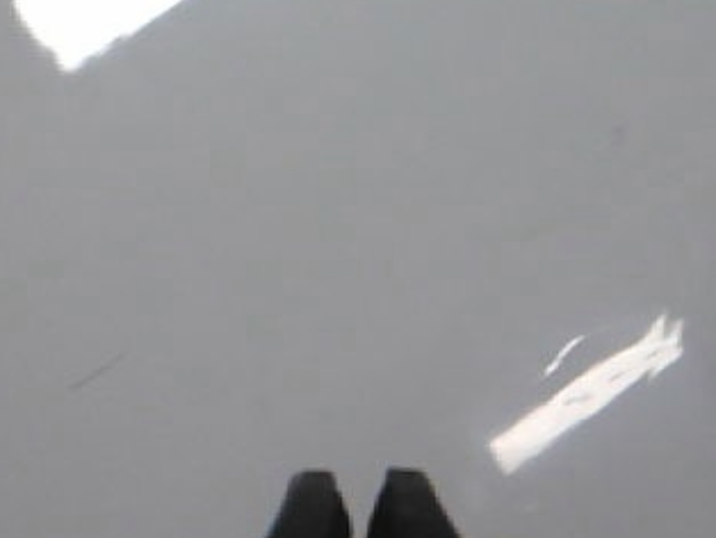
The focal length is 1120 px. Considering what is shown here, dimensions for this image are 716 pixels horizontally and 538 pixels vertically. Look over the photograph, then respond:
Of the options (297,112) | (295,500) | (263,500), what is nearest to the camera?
(295,500)

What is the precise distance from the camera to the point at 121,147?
0.915 ft

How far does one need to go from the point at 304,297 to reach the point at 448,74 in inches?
2.70

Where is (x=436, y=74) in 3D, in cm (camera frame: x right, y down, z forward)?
(2.0, -5.0, 28.5)

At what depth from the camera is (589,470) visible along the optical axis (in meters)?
0.26

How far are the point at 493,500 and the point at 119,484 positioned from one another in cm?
8.5

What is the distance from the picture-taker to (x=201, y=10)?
28.9 centimetres

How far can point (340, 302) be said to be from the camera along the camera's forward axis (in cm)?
27.0

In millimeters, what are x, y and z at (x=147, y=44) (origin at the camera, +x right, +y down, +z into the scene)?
(-54, -58, 286)

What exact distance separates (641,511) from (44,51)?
184mm

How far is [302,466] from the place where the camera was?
0.26m

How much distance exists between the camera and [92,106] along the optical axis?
0.28 metres

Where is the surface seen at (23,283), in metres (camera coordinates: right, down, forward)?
(-0.080, 0.003, 0.270)

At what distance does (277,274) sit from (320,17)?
0.228 ft

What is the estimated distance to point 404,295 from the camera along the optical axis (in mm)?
270

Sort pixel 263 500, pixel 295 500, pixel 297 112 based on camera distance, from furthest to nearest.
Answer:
pixel 297 112
pixel 263 500
pixel 295 500

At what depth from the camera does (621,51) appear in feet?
0.94

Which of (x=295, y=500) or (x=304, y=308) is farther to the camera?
(x=304, y=308)

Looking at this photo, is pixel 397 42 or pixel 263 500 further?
pixel 397 42

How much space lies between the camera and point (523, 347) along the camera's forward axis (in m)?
0.27

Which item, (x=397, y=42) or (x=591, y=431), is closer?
(x=591, y=431)

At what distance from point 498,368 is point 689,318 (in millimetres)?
48

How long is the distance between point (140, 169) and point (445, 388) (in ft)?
0.30
